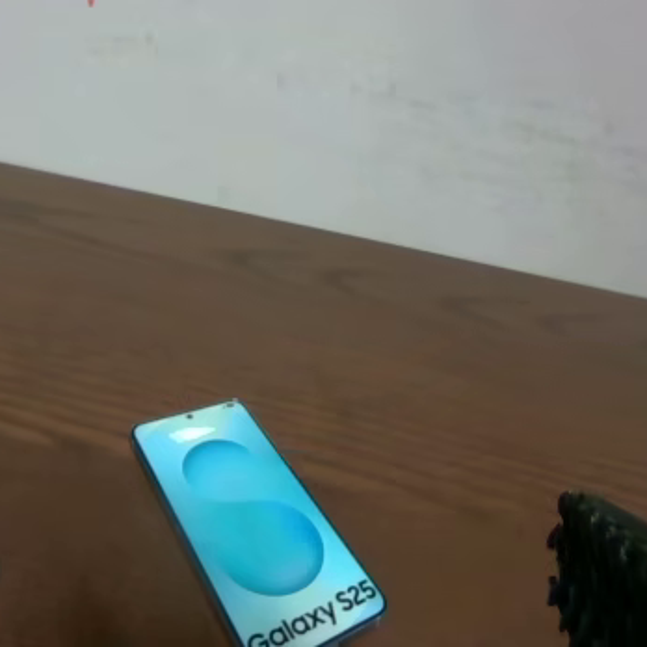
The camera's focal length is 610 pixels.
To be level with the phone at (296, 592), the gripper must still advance 11 cm.
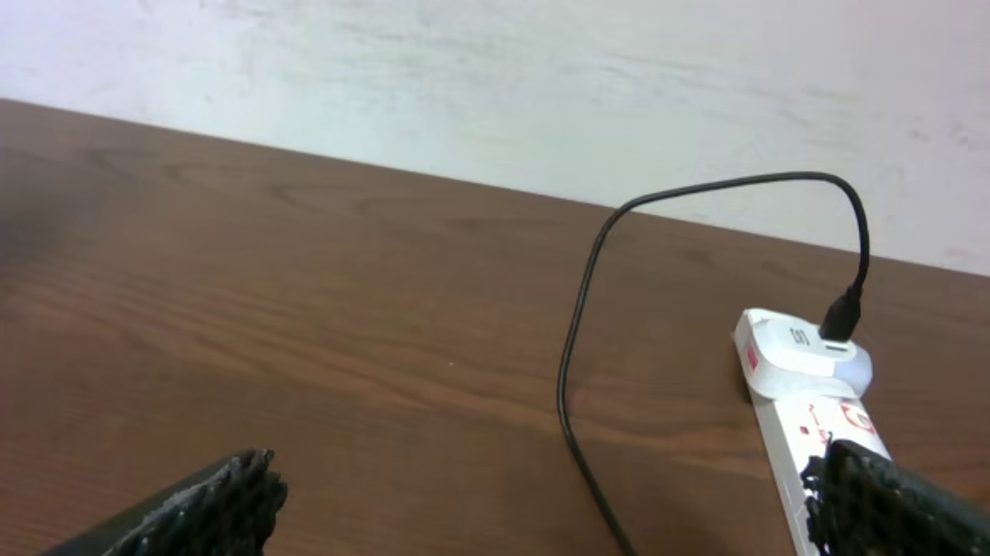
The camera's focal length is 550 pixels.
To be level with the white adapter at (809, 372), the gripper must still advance 20 cm.
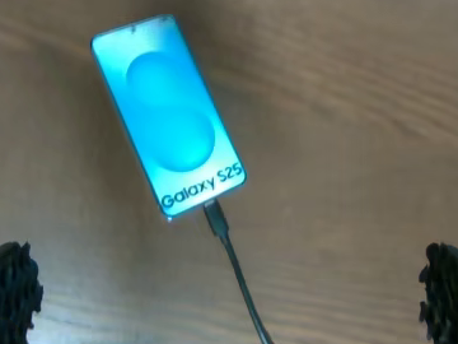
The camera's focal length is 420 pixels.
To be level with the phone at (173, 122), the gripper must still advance 20 cm.
